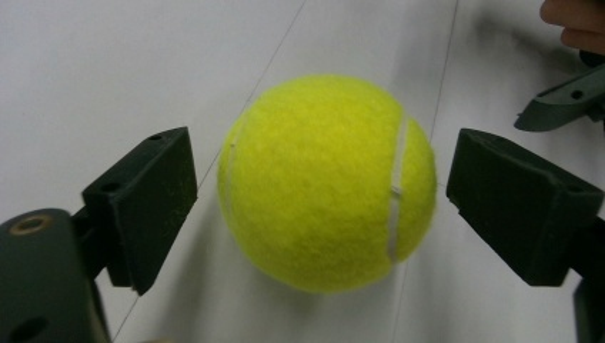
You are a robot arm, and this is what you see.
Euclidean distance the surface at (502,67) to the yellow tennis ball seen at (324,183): 19.4 cm
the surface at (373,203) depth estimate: 7.0 cm
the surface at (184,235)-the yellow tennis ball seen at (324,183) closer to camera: the yellow tennis ball seen at (324,183)
